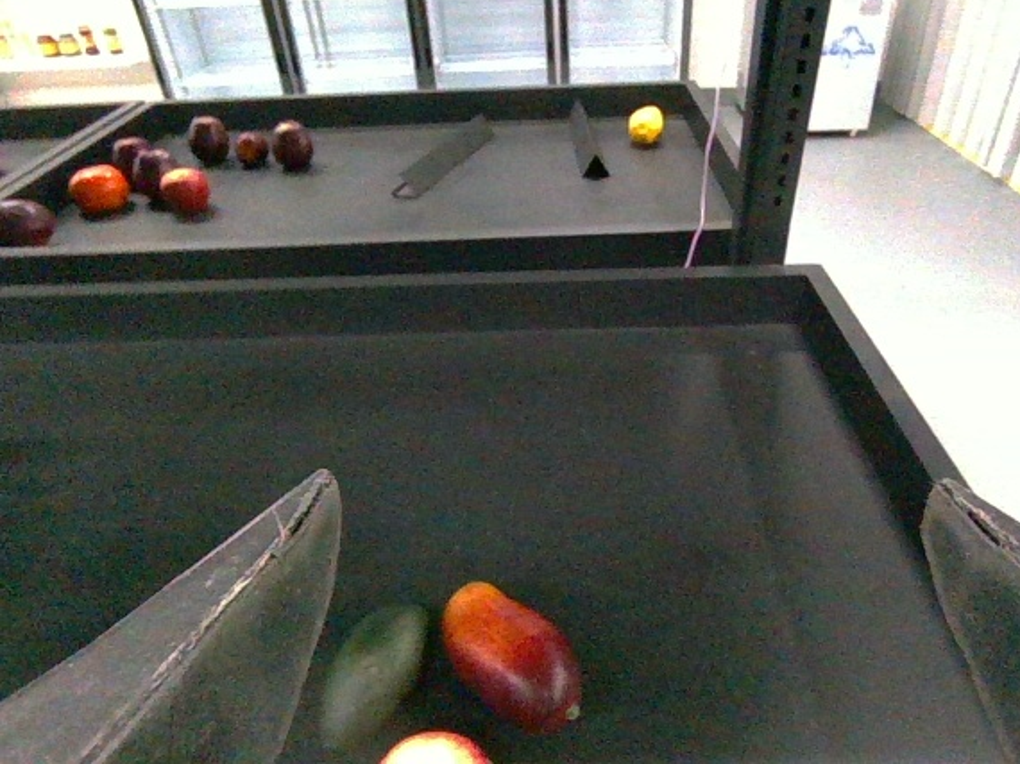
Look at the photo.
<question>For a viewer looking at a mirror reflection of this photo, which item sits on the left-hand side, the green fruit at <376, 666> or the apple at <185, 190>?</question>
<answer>The green fruit</answer>
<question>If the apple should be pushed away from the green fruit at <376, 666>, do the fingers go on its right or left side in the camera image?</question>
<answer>Right</answer>
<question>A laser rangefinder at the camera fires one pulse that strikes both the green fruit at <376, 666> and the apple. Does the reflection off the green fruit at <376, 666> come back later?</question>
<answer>No</answer>
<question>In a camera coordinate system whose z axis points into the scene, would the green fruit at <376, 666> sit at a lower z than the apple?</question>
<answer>Yes</answer>
